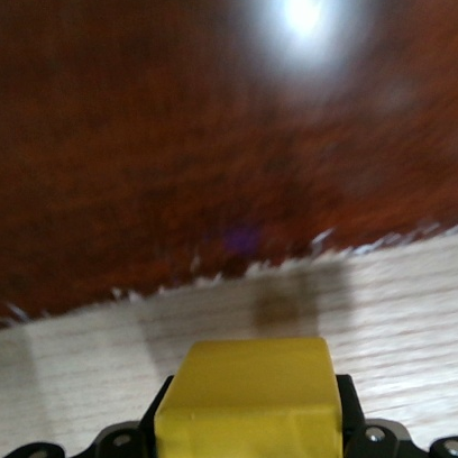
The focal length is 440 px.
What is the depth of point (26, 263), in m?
0.083
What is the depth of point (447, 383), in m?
0.180
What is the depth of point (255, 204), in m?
0.083
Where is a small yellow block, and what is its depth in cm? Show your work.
Pixel: (248, 418)
Edge pixels: (155, 425), (340, 420)
Size in pixels = sqrt((340 - 155)**2 + (425 - 420)**2) = 185 px
Physical size ~ 4.8 cm
Distance from the camera = focal length * physical size / size in pixels = 440 * 4.8 / 185 = 11.4 cm
